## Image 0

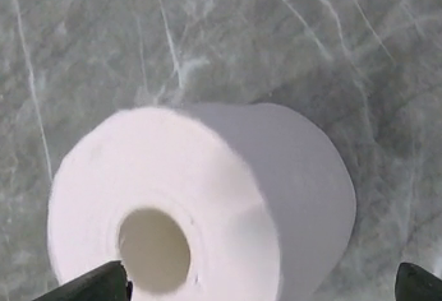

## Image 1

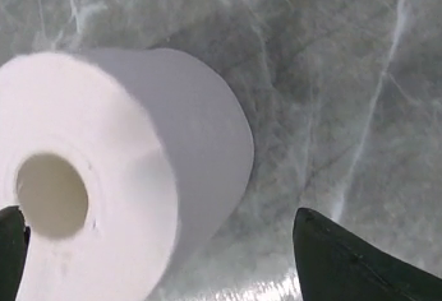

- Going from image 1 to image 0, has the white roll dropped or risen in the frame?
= dropped
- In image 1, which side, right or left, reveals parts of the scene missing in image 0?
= right
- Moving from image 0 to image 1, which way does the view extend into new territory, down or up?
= down
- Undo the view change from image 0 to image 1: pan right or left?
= left
